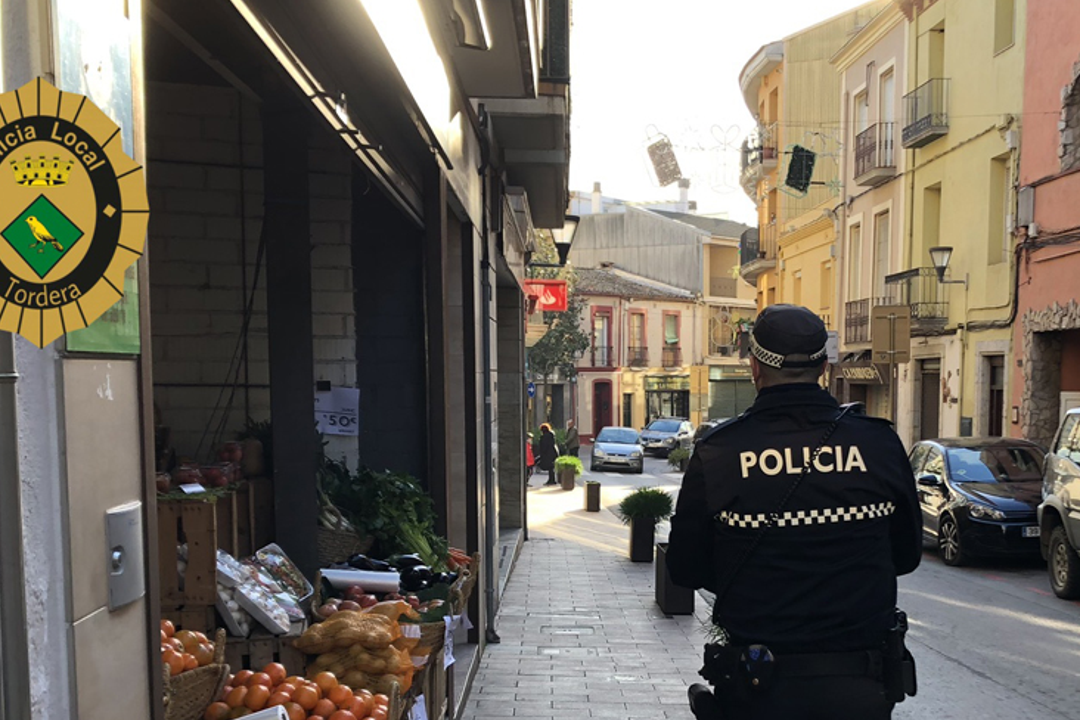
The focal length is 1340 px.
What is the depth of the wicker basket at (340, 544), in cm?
748.4
